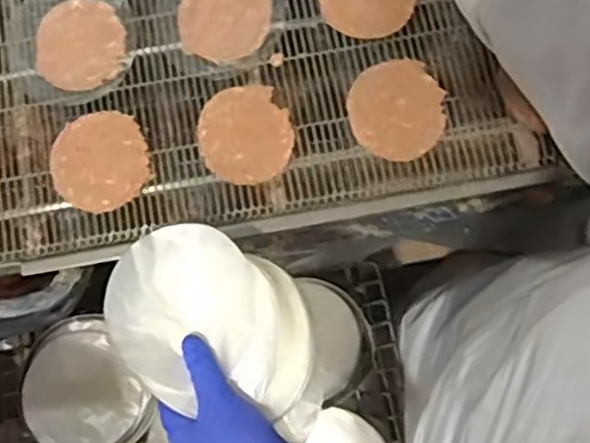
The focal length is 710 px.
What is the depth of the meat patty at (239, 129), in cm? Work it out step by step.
Edges: (246, 85), (246, 187)
Real span: about 8.9 cm
Apparent span = 187 - 85 = 102 px
Distance from the camera = focal length * real span / apparent span = 710 * 8.9 / 102 = 62.0 cm
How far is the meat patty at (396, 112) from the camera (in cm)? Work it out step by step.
Edges: (398, 59), (398, 163)
Real span: about 9.0 cm
Apparent span = 163 - 59 = 104 px
Distance from the camera = focal length * real span / apparent span = 710 * 9.0 / 104 = 61.4 cm
